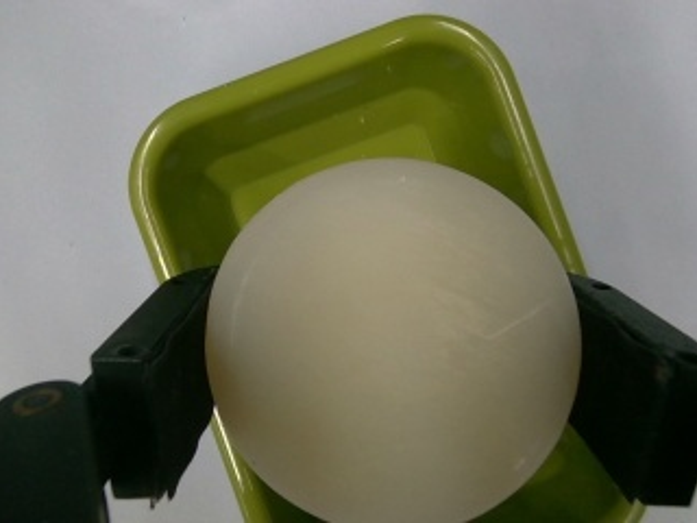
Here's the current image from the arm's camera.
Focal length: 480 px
**Straight-line distance, the cream-white ball at 393,336 to the lime-green dish at 332,99?**
0.070m.

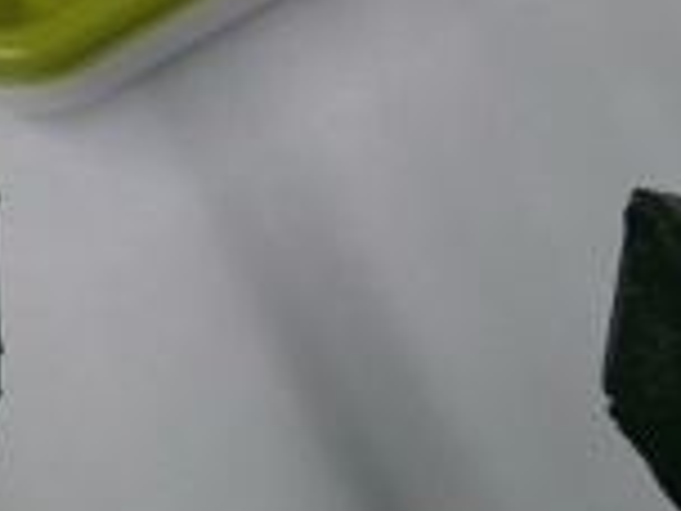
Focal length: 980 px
**Straight-line distance, the spot at pixel 544,226 to the spot at pixel 248,20?**
0.068m.

